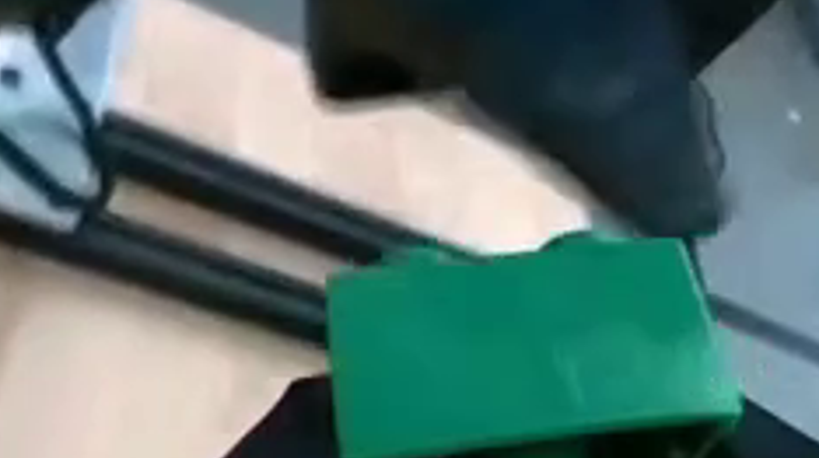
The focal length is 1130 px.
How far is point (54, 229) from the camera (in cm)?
44.6
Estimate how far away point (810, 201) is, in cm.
273.2
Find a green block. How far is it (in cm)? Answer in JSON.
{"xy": [537, 400], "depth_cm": 8.7}
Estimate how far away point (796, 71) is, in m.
3.139
